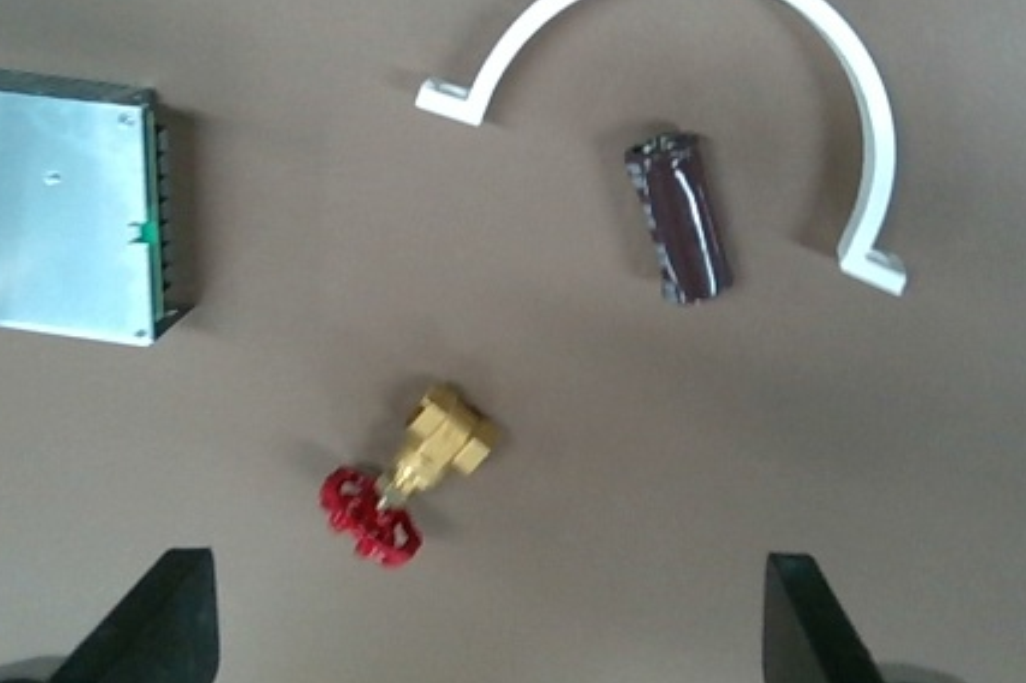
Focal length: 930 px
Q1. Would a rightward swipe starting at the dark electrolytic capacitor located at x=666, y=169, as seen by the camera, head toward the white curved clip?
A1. no

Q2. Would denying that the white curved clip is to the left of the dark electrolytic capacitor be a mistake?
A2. yes

